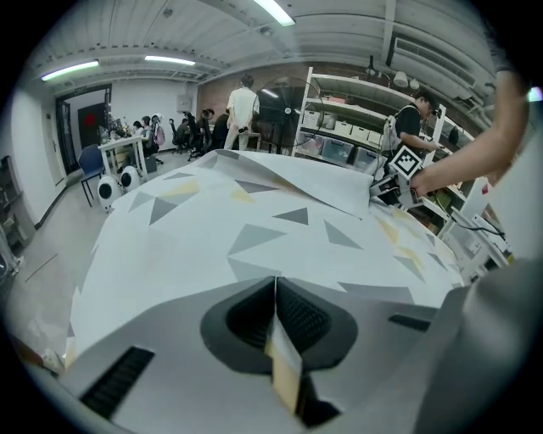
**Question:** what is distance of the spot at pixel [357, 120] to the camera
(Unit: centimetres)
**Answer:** Somewhere near 154.2 cm.

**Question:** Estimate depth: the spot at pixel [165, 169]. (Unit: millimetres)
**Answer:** Estimated at 2011 mm.

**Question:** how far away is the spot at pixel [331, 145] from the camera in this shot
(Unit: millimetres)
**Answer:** I'd estimate 1532 mm.

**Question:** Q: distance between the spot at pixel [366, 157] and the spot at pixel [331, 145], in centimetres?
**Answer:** Around 49.6 cm.

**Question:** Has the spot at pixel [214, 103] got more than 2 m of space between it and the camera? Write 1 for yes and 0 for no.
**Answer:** 1

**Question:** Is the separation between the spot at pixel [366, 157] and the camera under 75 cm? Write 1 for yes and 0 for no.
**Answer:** 0

